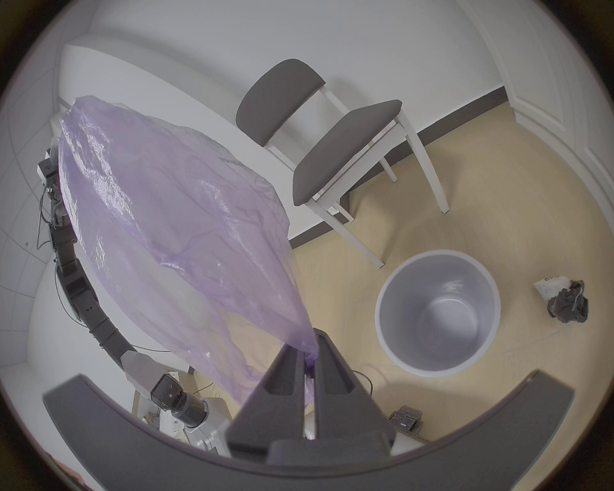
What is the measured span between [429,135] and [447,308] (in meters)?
0.882

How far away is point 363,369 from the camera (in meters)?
0.461

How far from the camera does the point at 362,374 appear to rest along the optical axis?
45.0cm

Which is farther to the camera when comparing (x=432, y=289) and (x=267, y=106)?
(x=267, y=106)

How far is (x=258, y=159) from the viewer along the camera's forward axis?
72.6 cm

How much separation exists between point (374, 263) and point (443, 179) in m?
0.492

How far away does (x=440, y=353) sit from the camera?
311 millimetres

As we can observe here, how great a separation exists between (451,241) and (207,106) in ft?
3.621

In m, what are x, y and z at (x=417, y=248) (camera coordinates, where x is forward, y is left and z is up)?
(0.542, -0.409, -0.008)

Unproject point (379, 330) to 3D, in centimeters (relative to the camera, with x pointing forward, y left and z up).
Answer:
(28.8, -14.2, -16.5)

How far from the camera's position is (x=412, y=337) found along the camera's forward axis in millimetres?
370

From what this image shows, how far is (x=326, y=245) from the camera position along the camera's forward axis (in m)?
1.001

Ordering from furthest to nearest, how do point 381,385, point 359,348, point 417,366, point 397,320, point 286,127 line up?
point 286,127
point 359,348
point 381,385
point 397,320
point 417,366

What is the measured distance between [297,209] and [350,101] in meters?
0.656

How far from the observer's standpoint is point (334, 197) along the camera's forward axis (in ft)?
1.442

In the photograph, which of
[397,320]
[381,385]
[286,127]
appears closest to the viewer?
[397,320]

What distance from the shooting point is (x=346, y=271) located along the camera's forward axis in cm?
76.7

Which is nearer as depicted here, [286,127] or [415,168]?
[415,168]

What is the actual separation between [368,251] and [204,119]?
0.918m

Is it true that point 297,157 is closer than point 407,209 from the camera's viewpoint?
No

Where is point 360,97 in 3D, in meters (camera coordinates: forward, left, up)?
(0.622, -0.266, 0.732)

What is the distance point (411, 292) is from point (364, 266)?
0.337 m

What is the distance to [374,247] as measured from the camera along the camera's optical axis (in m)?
0.707
